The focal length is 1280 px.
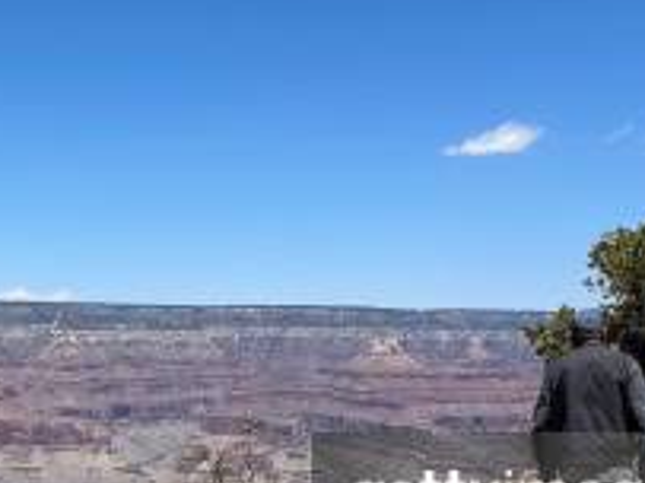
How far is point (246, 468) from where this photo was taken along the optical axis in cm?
953

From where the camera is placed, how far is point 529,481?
28.7 feet

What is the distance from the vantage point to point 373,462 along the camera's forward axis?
9.31 meters

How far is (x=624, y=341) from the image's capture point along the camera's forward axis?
8112mm

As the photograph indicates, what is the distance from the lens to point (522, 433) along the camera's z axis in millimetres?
8929

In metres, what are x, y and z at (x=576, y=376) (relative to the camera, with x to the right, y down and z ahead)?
(1.43, 0.78, 7.55)

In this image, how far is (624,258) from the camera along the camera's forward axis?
1932 centimetres

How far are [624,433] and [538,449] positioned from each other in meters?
0.59

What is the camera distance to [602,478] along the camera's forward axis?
7.38 metres

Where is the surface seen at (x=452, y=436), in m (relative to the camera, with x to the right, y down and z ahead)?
(0.94, 1.45, 9.60)

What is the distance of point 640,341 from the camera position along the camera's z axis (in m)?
8.08

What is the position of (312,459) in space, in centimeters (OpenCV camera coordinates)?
(-7, 159, 931)

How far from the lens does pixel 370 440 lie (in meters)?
9.83
